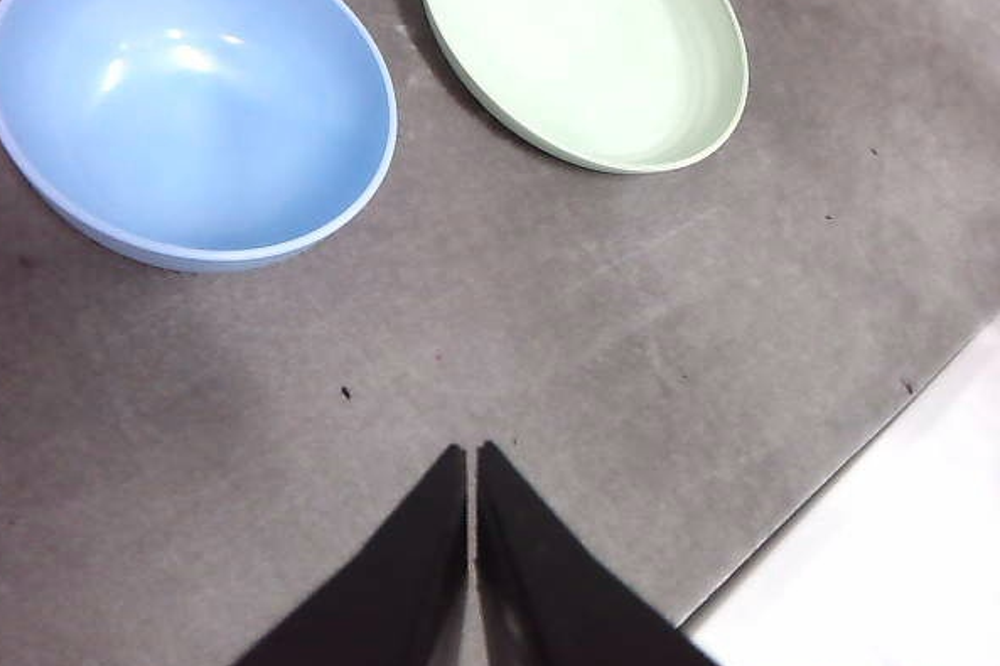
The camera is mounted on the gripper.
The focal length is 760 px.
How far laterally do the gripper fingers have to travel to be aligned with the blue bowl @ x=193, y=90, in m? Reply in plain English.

The lateral move that lines the hand up with the blue bowl @ x=193, y=90 is 0.116 m to the left.

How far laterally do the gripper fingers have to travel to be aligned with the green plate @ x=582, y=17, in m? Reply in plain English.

The lateral move that lines the hand up with the green plate @ x=582, y=17 is 0.061 m to the right.

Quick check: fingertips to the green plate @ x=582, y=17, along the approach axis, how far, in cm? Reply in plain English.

Measured along the approach axis, the fingertips are short of the green plate @ x=582, y=17 by 35.6 cm.

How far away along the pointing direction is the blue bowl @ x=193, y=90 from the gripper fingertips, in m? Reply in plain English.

Counting only the direction the gripper points, the blue bowl @ x=193, y=90 is ahead of the jaw tips by 0.218 m.

